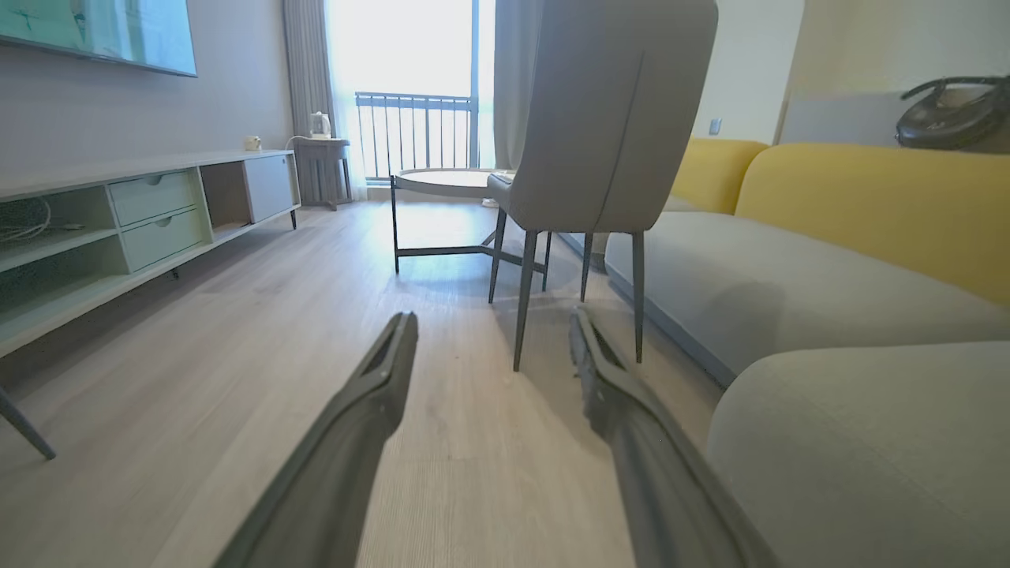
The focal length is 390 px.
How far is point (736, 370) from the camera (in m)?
0.948
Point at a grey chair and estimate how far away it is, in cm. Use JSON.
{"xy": [600, 117], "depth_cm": 86.5}
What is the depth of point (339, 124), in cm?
334.9
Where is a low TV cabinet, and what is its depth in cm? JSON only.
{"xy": [117, 229], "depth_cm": 117.6}
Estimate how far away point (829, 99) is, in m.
1.745
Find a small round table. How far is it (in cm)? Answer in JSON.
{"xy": [443, 181], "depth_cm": 151.2}
